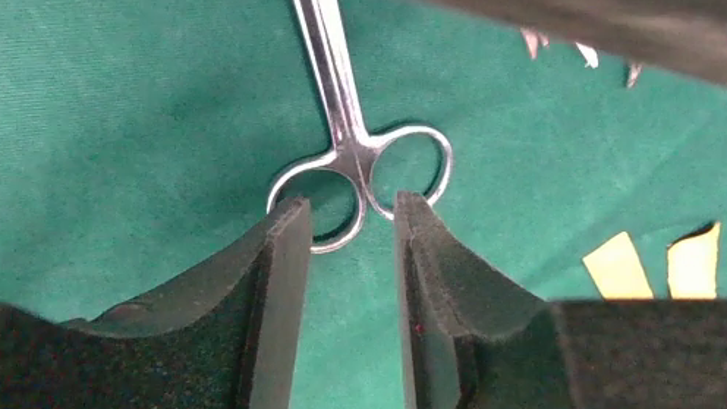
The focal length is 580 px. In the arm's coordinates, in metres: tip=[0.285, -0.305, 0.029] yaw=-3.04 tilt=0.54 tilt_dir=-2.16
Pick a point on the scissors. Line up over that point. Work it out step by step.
Scissors: at (326, 30)
Going straight down, the gripper lands at: (338, 184)
Error right in the picture ≈ -0.003 m
Error up in the picture ≈ 0.044 m
Picture right, in the arm's axes = (cos(yaw), sin(yaw)) = (cos(-3.04), sin(-3.04)) = (-0.995, -0.101)
Picture up, in the arm's axes = (-sin(yaw), cos(yaw)) = (0.101, -0.995)
Move = error right × picture right + error up × picture up = -0.003 × (-0.995, -0.101) + 0.044 × (0.101, -0.995) = (0.007, -0.043) m
Target = tip + move = (0.285, -0.305) + (0.007, -0.043) = (0.292, -0.348) m
Distance to move = √(0.007² + (-0.043)²) = 0.044 m
Lined up already (within 0.02 m)? 0.044 ≥ 0.02, so no
